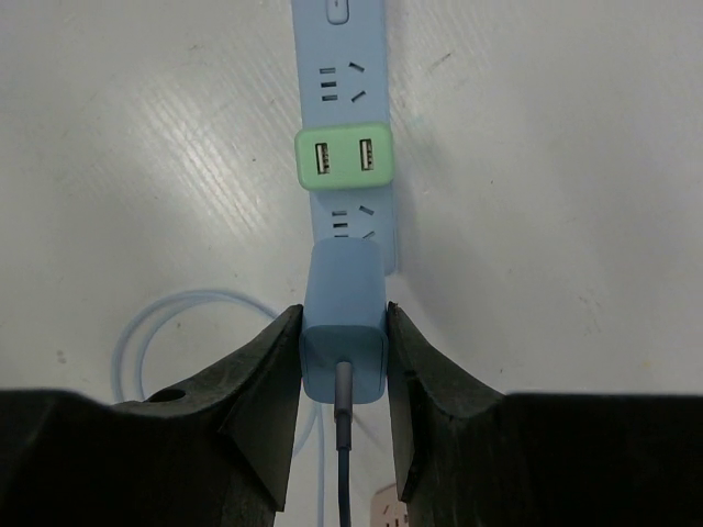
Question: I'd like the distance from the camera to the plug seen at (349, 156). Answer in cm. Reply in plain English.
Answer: The depth of the plug seen at (349, 156) is 17.3 centimeters.

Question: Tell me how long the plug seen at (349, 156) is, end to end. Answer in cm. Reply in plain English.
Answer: Measured along its longest side, the plug seen at (349, 156) is about 3.9 centimeters.

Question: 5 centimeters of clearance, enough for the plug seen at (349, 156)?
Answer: yes

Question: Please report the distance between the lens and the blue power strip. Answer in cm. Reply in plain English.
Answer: In this image, the depth of the blue power strip is roughly 20.2 centimeters.

